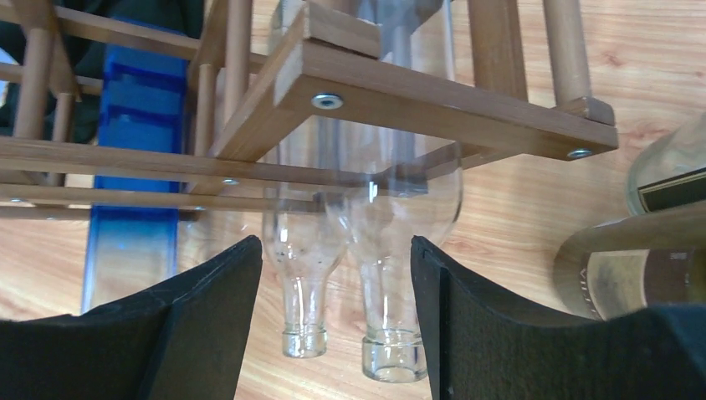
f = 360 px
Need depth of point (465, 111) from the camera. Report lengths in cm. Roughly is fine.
Roughly 10 cm

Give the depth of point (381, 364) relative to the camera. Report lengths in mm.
Roughly 159 mm

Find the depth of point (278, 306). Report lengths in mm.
Roughly 327 mm

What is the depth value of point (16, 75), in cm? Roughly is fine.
Roughly 30 cm

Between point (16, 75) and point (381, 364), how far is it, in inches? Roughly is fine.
Roughly 15 in

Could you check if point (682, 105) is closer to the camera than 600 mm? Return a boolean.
True

